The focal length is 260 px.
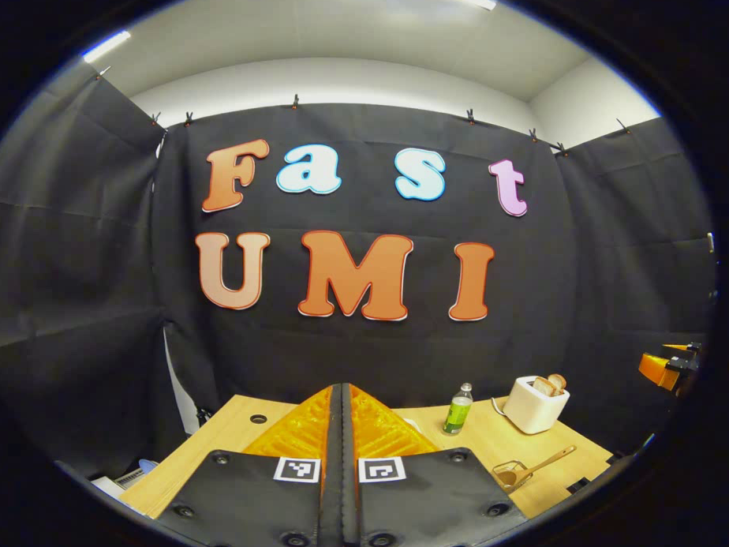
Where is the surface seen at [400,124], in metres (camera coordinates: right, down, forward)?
(0.168, -0.694, 0.864)

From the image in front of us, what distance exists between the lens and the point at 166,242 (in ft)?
2.805

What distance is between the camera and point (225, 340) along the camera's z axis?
0.868m

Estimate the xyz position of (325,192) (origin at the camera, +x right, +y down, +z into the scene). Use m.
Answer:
(-0.134, -0.328, 0.852)

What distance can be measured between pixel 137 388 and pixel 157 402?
0.553ft

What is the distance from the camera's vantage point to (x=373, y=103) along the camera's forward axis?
0.874m

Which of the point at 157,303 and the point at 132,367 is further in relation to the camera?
the point at 157,303

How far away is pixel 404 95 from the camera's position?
879 millimetres

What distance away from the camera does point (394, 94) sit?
34.50 inches

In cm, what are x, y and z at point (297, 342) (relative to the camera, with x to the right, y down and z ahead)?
(-23.6, 28.5, 85.4)

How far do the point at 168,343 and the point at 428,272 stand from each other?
1178 mm

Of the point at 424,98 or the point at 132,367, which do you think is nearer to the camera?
the point at 132,367

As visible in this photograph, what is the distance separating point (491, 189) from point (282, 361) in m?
1.116

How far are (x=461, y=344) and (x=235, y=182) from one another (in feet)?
3.719

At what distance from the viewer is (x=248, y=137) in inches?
33.20

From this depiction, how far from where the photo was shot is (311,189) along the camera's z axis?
2.793 ft

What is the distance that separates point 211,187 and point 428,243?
892 mm

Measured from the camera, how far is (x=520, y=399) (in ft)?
2.012

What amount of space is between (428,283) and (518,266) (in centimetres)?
40.1

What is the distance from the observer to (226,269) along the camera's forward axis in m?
0.860
